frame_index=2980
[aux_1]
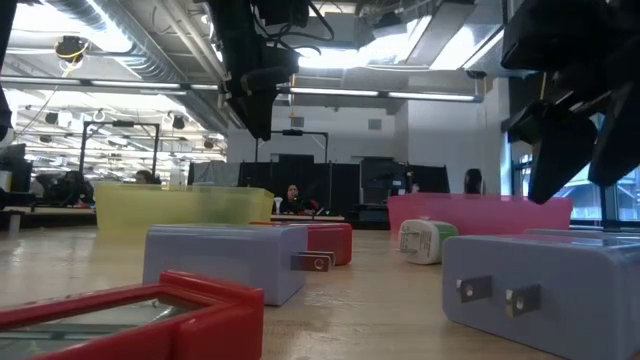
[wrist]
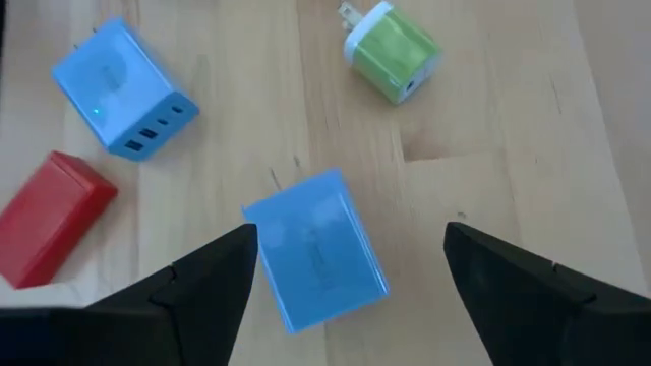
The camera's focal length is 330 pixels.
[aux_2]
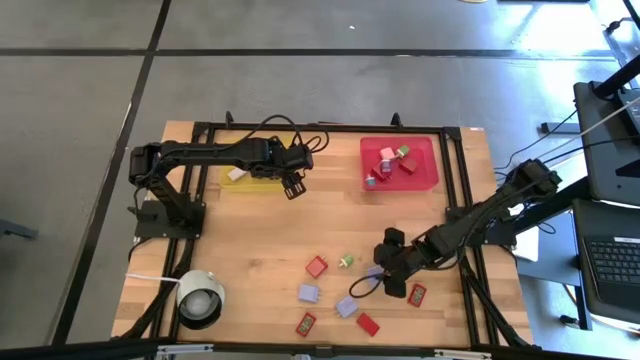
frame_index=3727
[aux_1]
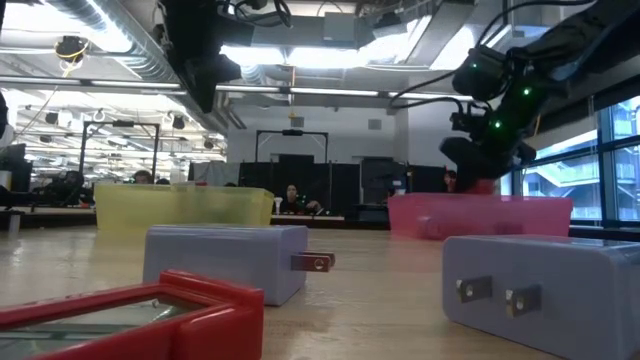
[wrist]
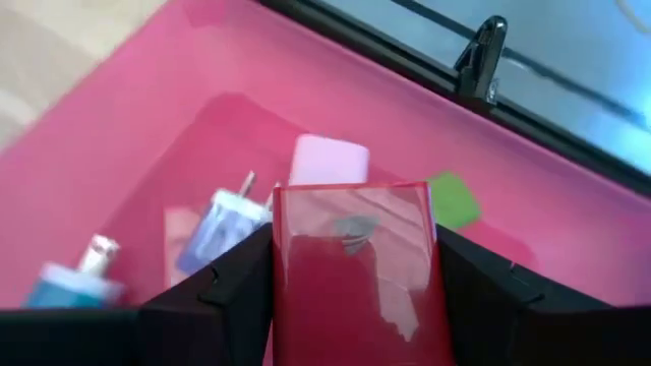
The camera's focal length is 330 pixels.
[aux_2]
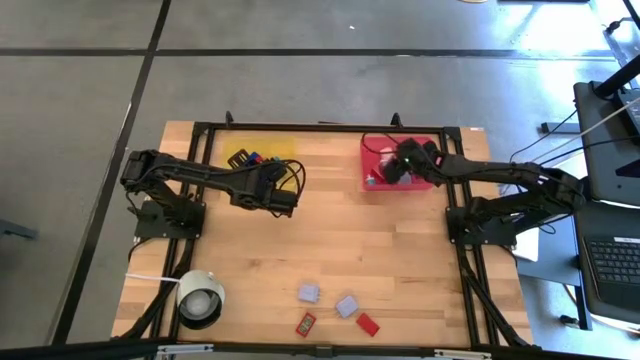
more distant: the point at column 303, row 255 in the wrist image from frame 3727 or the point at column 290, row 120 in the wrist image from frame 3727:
the point at column 290, row 120 in the wrist image from frame 3727
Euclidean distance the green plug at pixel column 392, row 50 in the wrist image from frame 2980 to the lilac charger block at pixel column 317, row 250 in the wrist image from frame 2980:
91 mm
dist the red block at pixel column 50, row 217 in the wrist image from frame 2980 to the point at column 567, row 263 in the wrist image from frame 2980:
247 mm
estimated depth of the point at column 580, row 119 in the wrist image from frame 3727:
259 mm
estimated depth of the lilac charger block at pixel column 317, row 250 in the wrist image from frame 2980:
133 mm
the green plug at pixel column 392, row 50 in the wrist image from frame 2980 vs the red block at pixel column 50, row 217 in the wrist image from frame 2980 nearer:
the green plug
